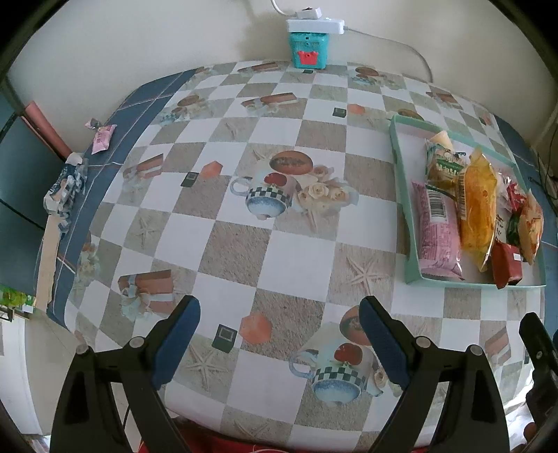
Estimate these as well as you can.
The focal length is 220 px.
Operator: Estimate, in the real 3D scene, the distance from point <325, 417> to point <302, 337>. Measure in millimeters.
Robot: It's about 88 mm.
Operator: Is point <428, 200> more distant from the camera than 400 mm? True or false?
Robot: false
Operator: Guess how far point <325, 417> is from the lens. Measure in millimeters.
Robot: Maybe 145 mm.
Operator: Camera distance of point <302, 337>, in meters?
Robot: Around 0.179 m.
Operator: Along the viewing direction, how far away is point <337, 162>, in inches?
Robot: 9.7 in.
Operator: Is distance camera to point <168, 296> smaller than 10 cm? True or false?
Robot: false
